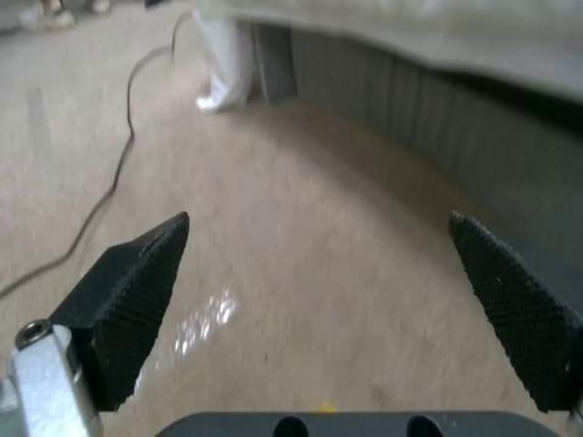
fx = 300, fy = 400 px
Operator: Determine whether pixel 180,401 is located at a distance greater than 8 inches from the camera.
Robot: Yes
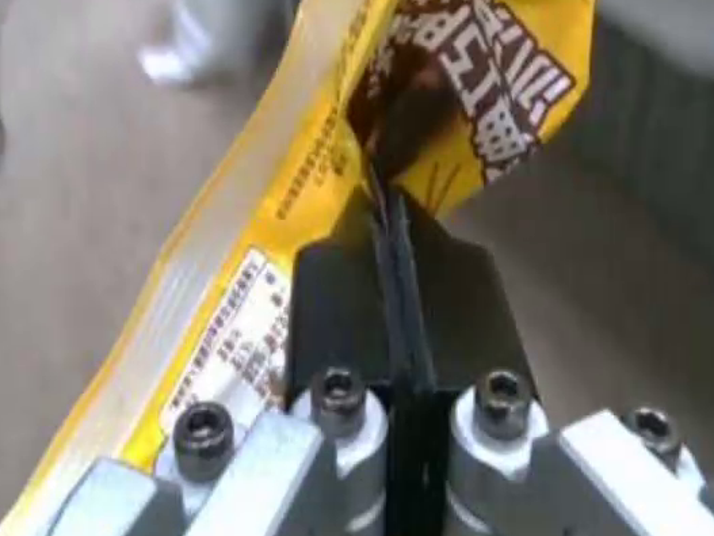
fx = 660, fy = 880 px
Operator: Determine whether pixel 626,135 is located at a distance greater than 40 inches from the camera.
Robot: No
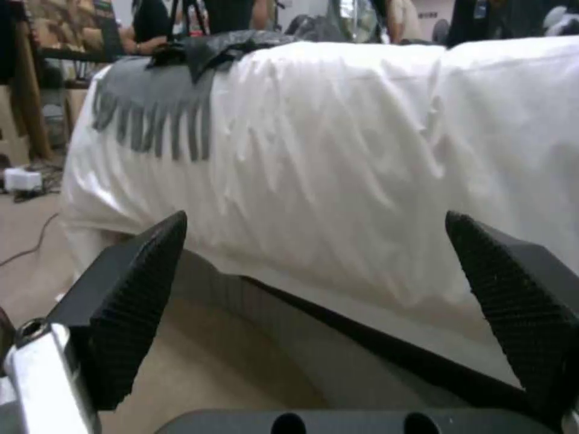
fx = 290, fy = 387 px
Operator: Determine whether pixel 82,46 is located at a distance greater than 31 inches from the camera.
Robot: Yes
